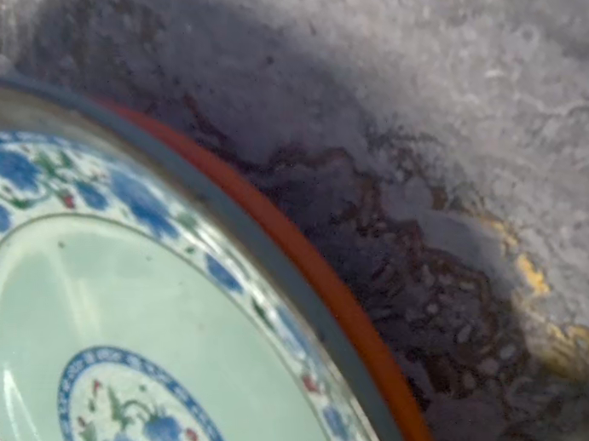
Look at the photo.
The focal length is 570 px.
The distance from the surface at (244, 207) to the surface at (135, 65) is 0.050 meters.
Between the surface at (474, 423) and the surface at (122, 384), the greater distance from the camera belongs to the surface at (122, 384).
The z-distance from the camera to the surface at (357, 96) is 0.091 meters.
Measured in 3D, the distance from the surface at (474, 423) to the surface at (357, 96) is 0.054 meters.
The surface at (162, 76) appears at a camera distance of 0.116 meters.
Looking at the surface at (135, 65) and the surface at (244, 207), the camera sits closer to the surface at (244, 207).
The distance between the lens and the surface at (153, 58) is 0.116 meters.
